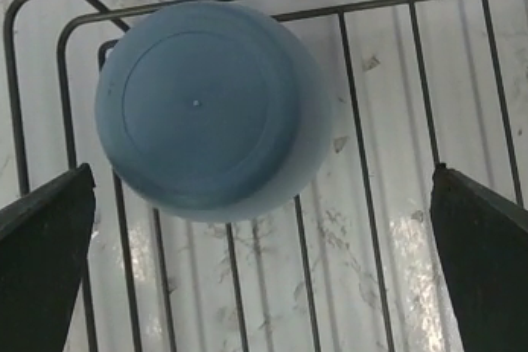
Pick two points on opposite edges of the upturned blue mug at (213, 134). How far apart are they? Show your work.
Actual size ≈ 5.6 cm
Opposite edges: (213, 0), (213, 221)
Size in pixels = 221 − 0 = 221 px
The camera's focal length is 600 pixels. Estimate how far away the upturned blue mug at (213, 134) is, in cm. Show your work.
Depth = focal length × actual size ÷ size in pixels = 600 × 5.6 ÷ 221 = 15.2 cm
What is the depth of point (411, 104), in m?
0.27
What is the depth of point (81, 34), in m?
0.28
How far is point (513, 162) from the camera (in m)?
0.27
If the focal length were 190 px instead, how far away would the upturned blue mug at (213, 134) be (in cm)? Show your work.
Depth = focal length × actual size ÷ size in pixels = 190 × 5.6 ÷ 221 = 4.8 cm
